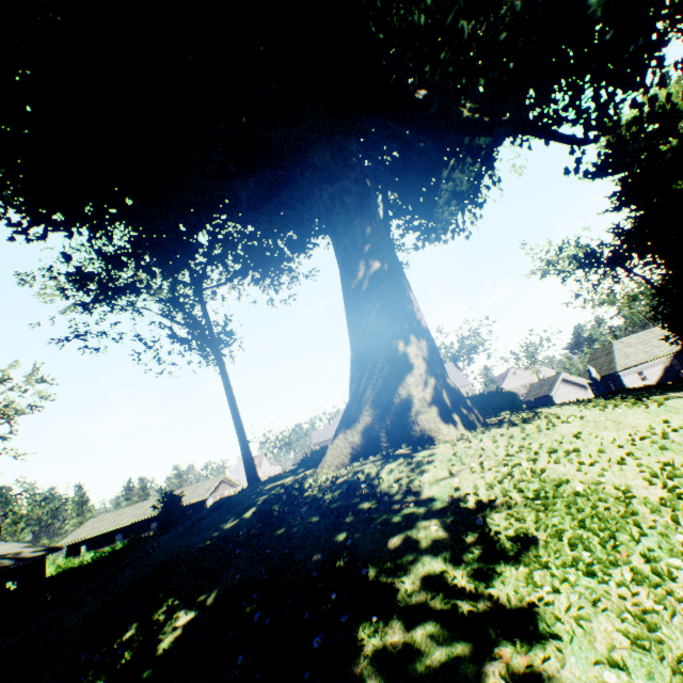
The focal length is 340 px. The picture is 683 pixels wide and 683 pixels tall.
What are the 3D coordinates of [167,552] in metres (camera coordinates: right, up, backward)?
(-4.98, -6.02, -9.75)

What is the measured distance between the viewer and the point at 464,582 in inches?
153

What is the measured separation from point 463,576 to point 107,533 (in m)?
57.9

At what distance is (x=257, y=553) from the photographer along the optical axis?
6473mm

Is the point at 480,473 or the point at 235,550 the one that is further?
the point at 235,550

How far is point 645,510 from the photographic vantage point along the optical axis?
380 centimetres

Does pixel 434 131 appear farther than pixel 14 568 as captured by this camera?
No

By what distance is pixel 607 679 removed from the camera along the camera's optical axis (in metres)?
2.53

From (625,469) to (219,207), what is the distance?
22.1 meters

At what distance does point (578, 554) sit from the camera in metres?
3.57

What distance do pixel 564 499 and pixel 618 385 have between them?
194 feet

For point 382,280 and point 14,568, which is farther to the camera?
point 14,568

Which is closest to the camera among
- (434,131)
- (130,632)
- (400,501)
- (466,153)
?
(400,501)

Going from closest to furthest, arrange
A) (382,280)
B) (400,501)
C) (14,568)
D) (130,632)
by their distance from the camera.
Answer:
(400,501) → (130,632) → (382,280) → (14,568)

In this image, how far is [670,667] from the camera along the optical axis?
247 centimetres

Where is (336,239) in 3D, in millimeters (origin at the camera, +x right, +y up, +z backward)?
(-144, 3054, -10234)

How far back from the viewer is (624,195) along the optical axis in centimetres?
3041

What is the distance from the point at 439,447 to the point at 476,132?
10771 millimetres

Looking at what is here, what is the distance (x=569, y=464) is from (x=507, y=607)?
2641 millimetres

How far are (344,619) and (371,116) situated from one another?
13.3 m

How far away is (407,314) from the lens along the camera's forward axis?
30.5 ft

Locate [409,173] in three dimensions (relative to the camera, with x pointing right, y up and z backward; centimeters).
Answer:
(316, 784, -1593)

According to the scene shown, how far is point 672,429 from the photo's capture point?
18.0ft
